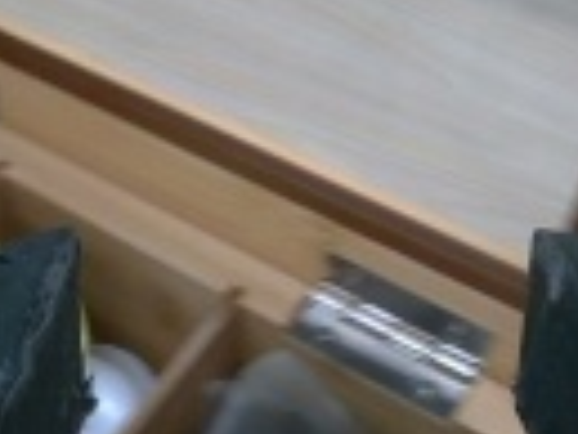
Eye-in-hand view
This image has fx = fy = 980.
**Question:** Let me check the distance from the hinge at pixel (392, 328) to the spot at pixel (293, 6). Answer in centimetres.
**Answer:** Around 20.8 cm, point to point.

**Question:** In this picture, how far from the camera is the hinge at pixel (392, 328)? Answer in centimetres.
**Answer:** Estimated at 20.6 cm.

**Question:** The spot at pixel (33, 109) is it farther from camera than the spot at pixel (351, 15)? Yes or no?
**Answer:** No.

